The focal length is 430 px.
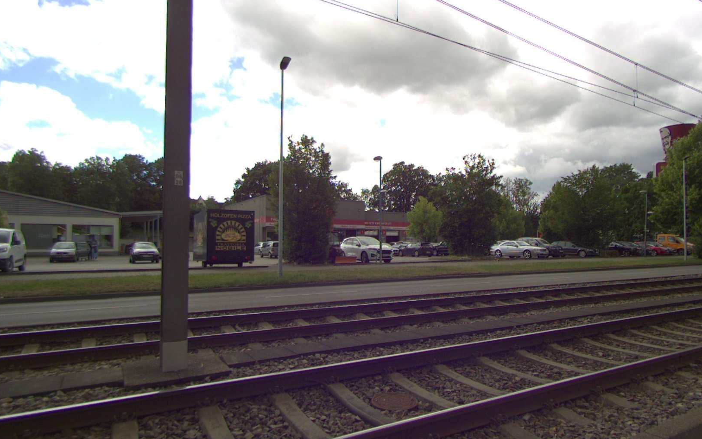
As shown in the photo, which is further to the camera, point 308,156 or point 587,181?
point 587,181

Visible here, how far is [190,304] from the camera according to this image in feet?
30.8

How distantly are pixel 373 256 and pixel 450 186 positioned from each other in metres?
10.5

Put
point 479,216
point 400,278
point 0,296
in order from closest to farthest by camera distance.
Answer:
1. point 0,296
2. point 400,278
3. point 479,216

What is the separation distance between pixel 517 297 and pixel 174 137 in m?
8.86

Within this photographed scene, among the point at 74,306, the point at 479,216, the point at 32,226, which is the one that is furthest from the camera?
the point at 32,226

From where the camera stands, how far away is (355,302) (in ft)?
28.1

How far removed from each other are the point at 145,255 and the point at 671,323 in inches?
1156

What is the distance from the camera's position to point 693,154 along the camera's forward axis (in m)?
36.0

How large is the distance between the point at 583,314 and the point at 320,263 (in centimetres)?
1481

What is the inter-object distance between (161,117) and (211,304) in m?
5.84

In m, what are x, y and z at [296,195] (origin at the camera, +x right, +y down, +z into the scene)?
(-2.94, -1.27, 23.18)

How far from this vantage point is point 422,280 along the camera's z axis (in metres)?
16.3

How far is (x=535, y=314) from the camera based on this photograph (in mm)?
7334

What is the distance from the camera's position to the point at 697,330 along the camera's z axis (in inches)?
266

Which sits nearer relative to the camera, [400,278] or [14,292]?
[14,292]

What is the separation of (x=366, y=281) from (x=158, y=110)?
12332 mm

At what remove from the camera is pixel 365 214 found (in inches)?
2875

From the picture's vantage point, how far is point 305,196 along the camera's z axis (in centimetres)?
2299

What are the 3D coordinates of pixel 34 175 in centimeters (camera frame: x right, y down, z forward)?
(-5795, -778, 7888)

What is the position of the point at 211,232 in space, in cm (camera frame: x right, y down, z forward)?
(-655, 60, 2003)

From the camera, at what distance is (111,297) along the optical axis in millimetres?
11666

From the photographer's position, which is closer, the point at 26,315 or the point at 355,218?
the point at 26,315
